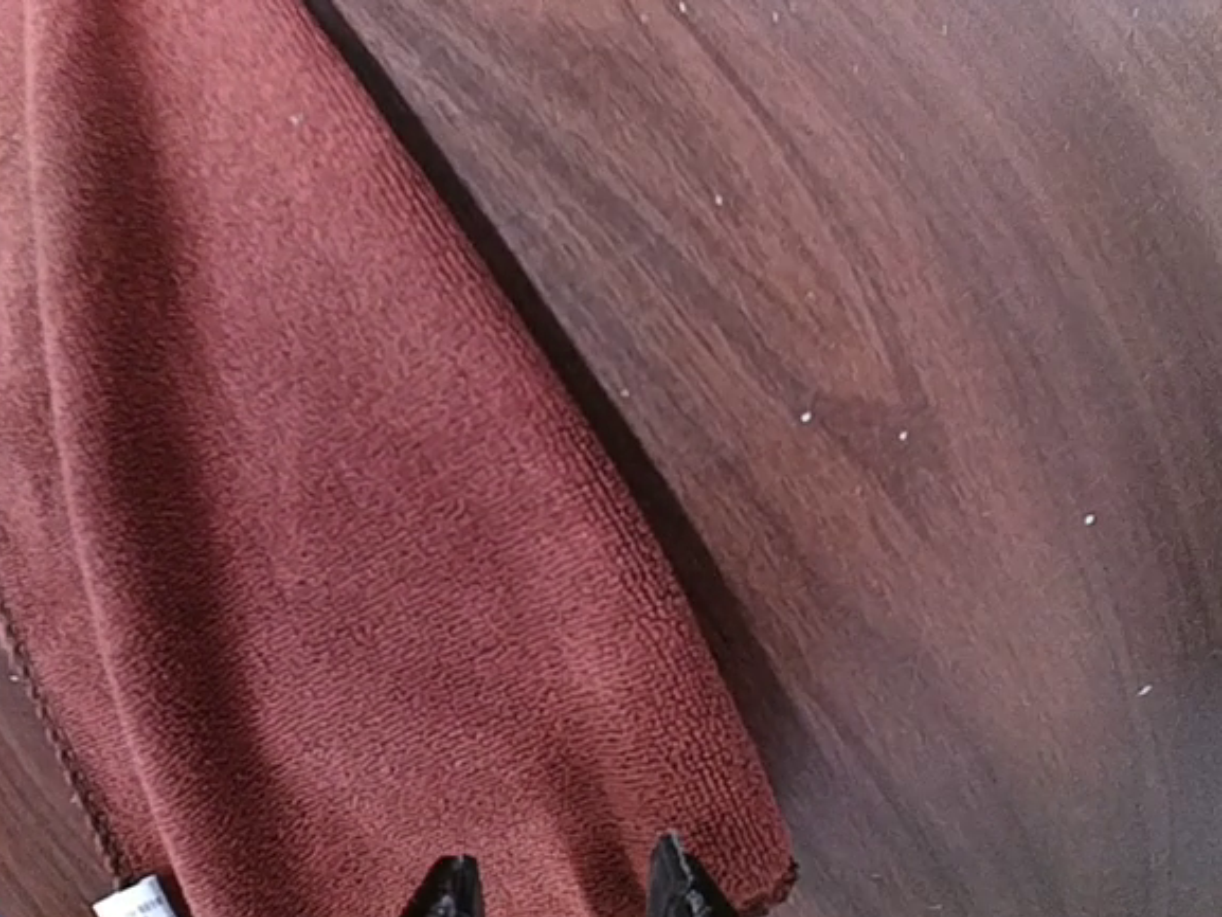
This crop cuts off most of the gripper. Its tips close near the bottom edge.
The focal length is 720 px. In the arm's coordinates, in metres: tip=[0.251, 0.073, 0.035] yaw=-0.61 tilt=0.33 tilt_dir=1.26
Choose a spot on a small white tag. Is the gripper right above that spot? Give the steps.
Small white tag: at (136, 915)
Where the gripper would land: (578, 817)
Gap right in the picture ≈ -0.095 m
Gap up in the picture ≈ -0.036 m
Picture right, in the arm's axes = (cos(yaw), sin(yaw)) = (cos(-0.61), sin(-0.61)) = (0.820, -0.573)
Picture up, in the arm's axes = (-sin(yaw), cos(yaw)) = (0.573, 0.820)
Move = gap right * picture right + gap up * picture up = -0.095 * (0.820, -0.573) + (-0.036) * (0.573, 0.820) = (-0.099, 0.025) m
New position = tip + move = (0.251, 0.073) + (-0.099, 0.025) = (0.152, 0.098) m
Length of the move = sqrt((-0.099)^2 + 0.025^2) = 0.102 m
Lined up (within 0.02 m)? 0.102 >= 0.02, so no
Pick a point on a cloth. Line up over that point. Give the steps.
Cloth: at (325, 581)
Where the gripper would land: (578, 817)
Gap right in the picture ≈ -0.043 m
Gap up in the picture ≈ 0.039 m
Picture right, in the arm's axes = (cos(yaw), sin(yaw)) = (cos(-0.61), sin(-0.61)) = (0.820, -0.573)
Picture up, in the arm's axes = (-sin(yaw), cos(yaw)) = (0.573, 0.820)
Move = gap right * picture right + gap up * picture up = -0.043 * (0.820, -0.573) + 0.039 * (0.573, 0.820) = (-0.013, 0.057) m
New position = tip + move = (0.251, 0.073) + (-0.013, 0.057) = (0.238, 0.130) m
Length of the move = sqrt((-0.013)^2 + 0.057^2) = 0.058 m
Lined up to begin with (within 0.02 m)? 0.058 >= 0.02, so no
